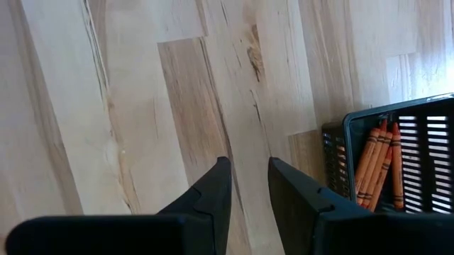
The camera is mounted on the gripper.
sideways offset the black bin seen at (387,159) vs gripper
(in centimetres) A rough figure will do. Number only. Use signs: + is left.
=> -15
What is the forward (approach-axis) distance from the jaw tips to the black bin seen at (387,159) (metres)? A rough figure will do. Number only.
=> 0.11
